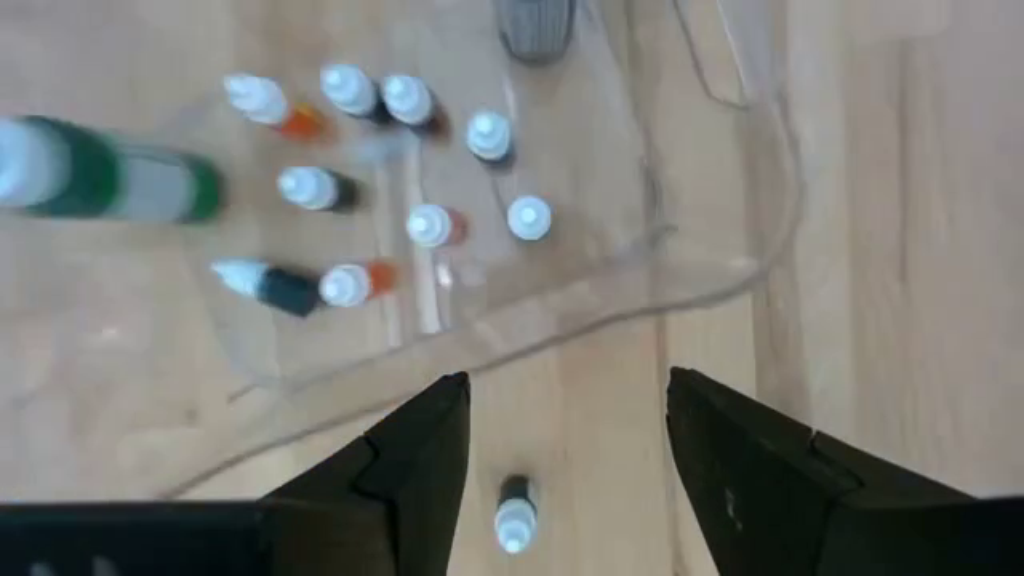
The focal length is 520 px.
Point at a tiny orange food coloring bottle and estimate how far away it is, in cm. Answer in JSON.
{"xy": [258, 96], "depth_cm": 20.5}
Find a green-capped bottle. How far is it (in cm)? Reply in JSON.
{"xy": [76, 173], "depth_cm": 17.2}
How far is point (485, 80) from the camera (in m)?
0.238
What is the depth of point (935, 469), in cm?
24.9
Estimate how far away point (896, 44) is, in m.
0.227
